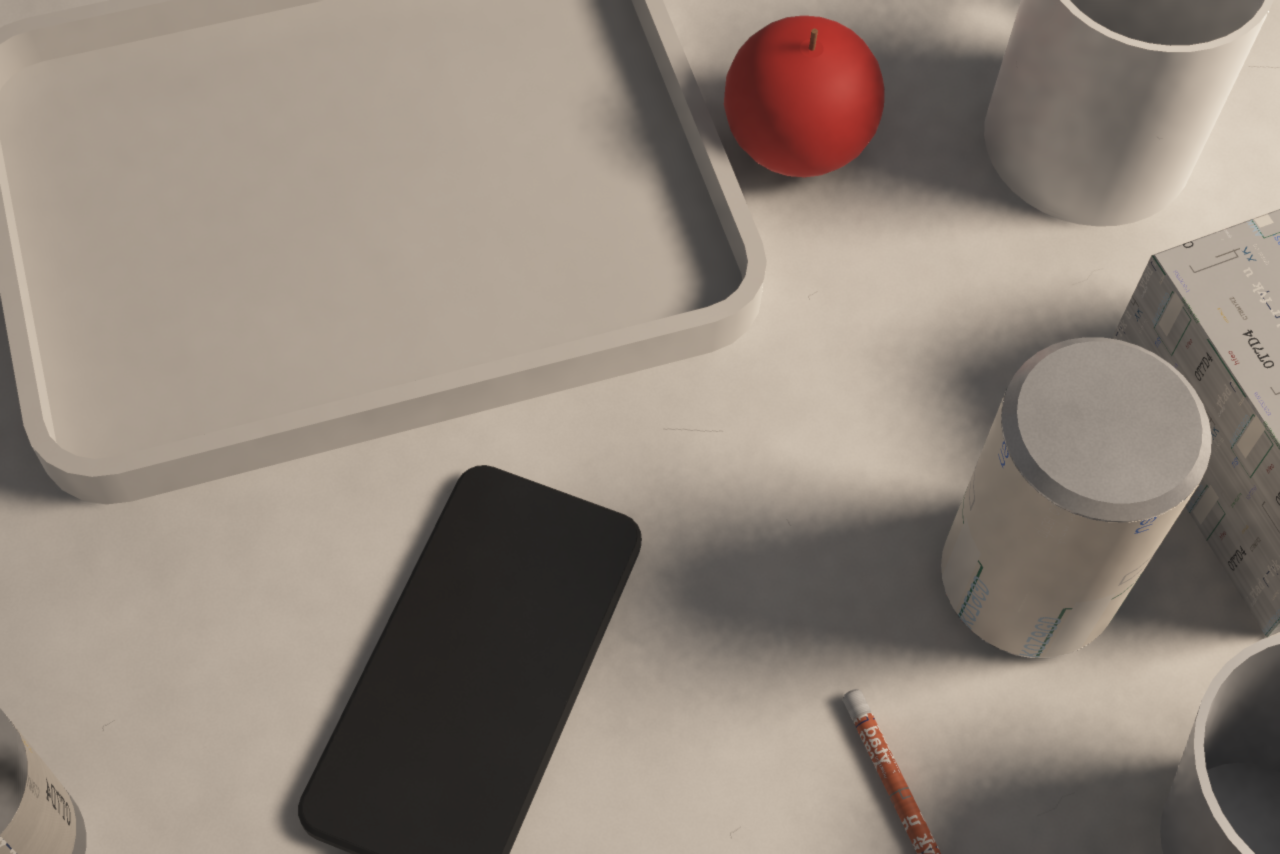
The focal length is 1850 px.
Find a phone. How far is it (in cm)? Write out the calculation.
Position in the image: (473, 672)
Opposite edges: (380, 638), (567, 719)
Size in pixels = √((567 − 380)² + (719 − 638)²) = 204 px
True size ≈ 7.3 cm
Depth = focal length × true size ÷ size in pixels = 1850 × 7.3 ÷ 204 = 66.2 cm
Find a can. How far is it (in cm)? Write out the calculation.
Position in the image: (1072, 494)
Opposite edges: (981, 453), (1160, 543)
Size in pixels = √((1160 − 981)² + (543 − 453)²) = 200 px
True size ≈ 6.3 cm
Depth = focal length × true size ÷ size in pixels = 1850 × 6.3 ÷ 200 = 58.3 cm
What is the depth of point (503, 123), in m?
0.778
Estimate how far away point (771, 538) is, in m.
0.692
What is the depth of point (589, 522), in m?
0.684
